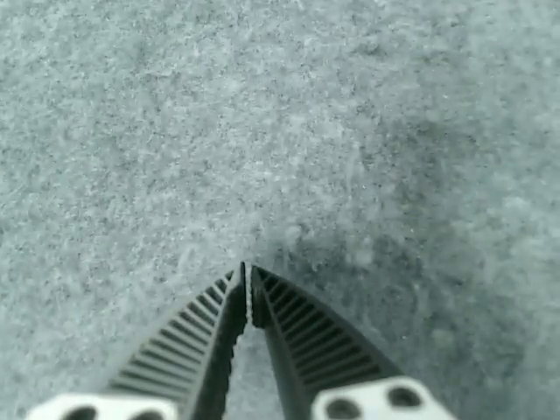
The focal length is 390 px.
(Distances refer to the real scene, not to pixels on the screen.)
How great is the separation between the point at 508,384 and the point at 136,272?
14.4 cm

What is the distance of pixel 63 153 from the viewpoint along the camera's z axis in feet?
0.58

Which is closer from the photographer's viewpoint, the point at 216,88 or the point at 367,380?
the point at 367,380

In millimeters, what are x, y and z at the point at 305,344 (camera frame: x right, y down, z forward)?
(7, 31, 94)

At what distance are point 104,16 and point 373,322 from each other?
0.625ft

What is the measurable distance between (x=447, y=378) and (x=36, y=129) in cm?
20.1

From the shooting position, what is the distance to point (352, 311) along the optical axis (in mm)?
148

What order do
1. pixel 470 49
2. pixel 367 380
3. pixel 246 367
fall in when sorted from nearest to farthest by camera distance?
pixel 367 380 → pixel 246 367 → pixel 470 49

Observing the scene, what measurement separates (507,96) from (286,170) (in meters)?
0.10

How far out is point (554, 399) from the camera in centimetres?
13.5

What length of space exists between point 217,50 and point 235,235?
0.293 ft

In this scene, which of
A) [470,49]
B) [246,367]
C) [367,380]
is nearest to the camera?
[367,380]

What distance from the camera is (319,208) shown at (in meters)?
0.16

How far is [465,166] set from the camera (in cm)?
15.9

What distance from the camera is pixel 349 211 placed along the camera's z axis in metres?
0.16

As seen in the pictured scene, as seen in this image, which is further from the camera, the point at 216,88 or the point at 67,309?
the point at 216,88

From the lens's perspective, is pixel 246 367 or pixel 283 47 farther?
pixel 283 47

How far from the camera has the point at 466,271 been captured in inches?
5.84

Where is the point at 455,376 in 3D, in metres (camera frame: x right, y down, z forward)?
(0.062, 0.058, 0.140)

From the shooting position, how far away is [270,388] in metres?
0.14

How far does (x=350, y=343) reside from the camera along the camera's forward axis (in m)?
0.09

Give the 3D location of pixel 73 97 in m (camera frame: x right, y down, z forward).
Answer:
(-0.096, -0.053, 0.186)

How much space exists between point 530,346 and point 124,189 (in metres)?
0.17
